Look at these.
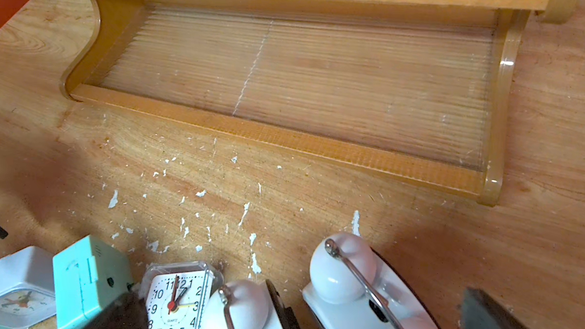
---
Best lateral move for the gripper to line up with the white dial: left.
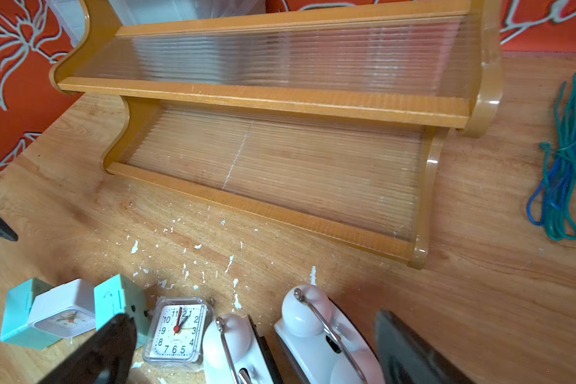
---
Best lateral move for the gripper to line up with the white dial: left.
